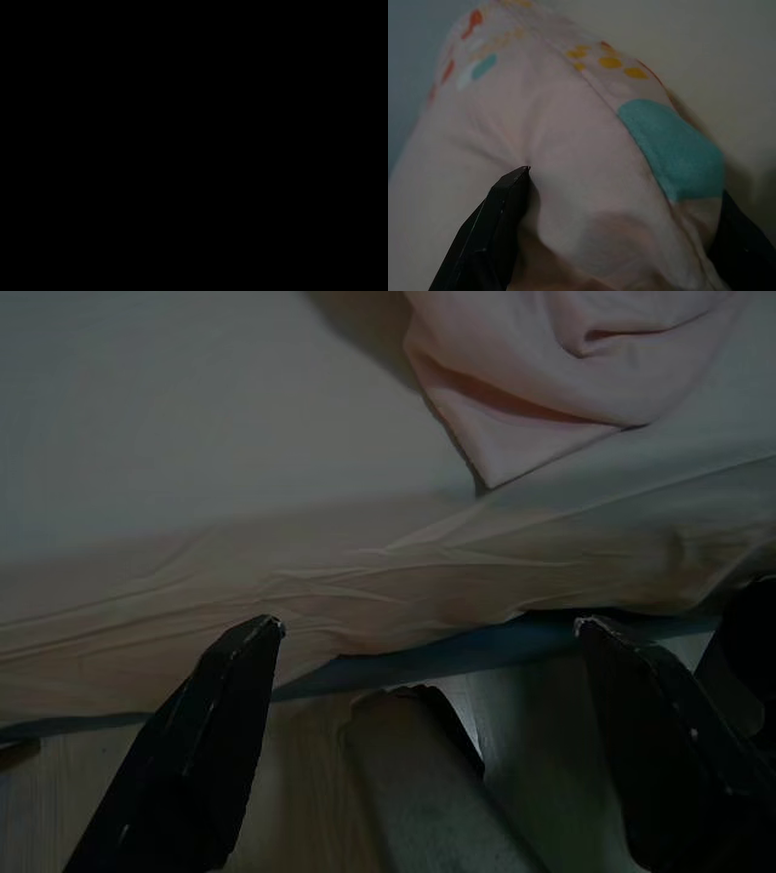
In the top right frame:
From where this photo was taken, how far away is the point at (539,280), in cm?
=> The camera is 8.6 cm from the point at (539,280).
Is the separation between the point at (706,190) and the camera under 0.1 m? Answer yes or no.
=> yes
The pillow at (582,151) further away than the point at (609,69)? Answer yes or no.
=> no
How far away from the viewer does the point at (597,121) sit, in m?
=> Somewhere near 0.083 m.
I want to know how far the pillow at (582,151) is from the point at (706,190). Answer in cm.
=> I'd say 3.9 cm.
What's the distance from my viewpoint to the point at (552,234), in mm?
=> About 86 mm from the camera.
